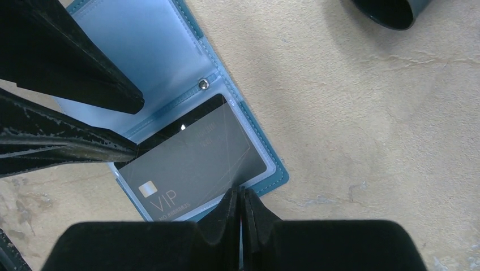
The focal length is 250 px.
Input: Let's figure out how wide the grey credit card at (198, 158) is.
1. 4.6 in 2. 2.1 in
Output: 2.
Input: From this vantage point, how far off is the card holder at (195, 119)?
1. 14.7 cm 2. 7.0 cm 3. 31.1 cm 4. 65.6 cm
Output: 1.
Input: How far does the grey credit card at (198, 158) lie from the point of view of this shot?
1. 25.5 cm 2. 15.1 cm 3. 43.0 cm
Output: 2.
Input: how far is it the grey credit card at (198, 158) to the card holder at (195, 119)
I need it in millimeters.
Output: 24 mm.
